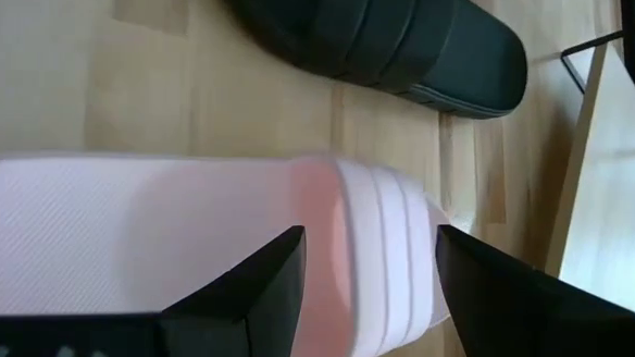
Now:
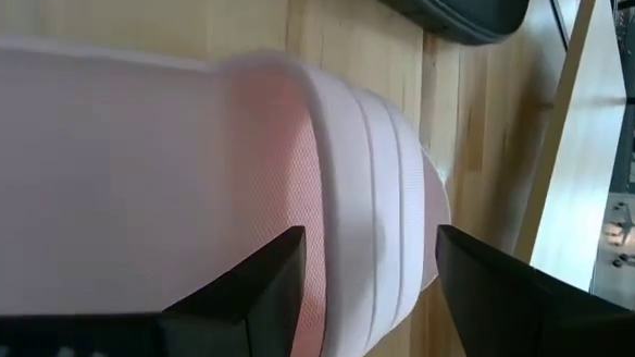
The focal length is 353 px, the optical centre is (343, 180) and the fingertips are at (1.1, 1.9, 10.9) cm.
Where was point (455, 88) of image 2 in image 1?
[471, 153]
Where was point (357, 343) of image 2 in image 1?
[370, 341]
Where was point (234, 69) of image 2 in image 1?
[293, 163]
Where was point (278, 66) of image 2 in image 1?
[321, 162]
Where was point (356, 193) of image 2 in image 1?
[370, 241]
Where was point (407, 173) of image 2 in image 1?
[414, 226]
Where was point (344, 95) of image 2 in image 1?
[365, 174]
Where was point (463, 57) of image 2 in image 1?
[477, 127]
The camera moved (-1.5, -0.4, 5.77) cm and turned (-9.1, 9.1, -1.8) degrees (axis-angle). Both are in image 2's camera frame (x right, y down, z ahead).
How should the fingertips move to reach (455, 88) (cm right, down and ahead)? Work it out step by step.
Match in image 1: (471, 153)
Lens distortion: small
Corrected for the turn = (471, 153) rotated by (9.1, -9.1, 1.8) degrees = (414, 101)
Shift in x = 414 - 455 = -41 px
Pixels from centre = 414 - 343 = 71 px
Depth = (focal length * move right - pixels from centre * move ahead) / shift = (353 * (-1.5) - 71 * 5.77) / (-41) = (-529.5 - 409.67) / (-41) = -939.17 / (-41) = 22.9 cm
Right of the camera = (x - centre x) * depth / focal length = (455 - 343) * 22.9 / 353 = 7.3 cm
Down from the camera = (y - centre y) * depth / focal length = (88 - 180) * 22.9 / 353 = -6.0 cm
From the fingertips = (right, down, depth) - fingertips = (7.3, -6.0, 22.9) - (1.1, 1.9, 10.9) = (6.2, -7.9, 12.0) cm
Between the fingers? no
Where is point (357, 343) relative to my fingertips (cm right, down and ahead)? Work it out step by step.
Match in image 1: (370, 341)
Lens distortion: small
Corrected for the turn = (370, 341) rotated by (9.1, -9.1, 1.8) degrees = (310, 277)
Shift in y = 277 - 343 = -66 px
Pixels from centre = 277 - 180 = 97 px
Depth = (focal length * move down - pixels from centre * move ahead) / shift = (353 * (-0.4) - 97 * 5.77) / (-66) = (-141.2 - 559.69) / (-66) = -700.89 / (-66) = 10.6 cm
Right of the camera = (x - centre x) * depth / focal length = (357 - 343) * 10.6 / 353 = 0.4 cm
Down from the camera = (y - centre y) * depth / focal length = (343 - 180) * 10.6 / 353 = 4.9 cm
From the fingertips = (right, down, depth) - fingertips = (0.4, 4.9, 10.6) - (1.1, 1.9, 10.9) = (-0.7, 3.0, -0.3) cm
Between the fingers? no
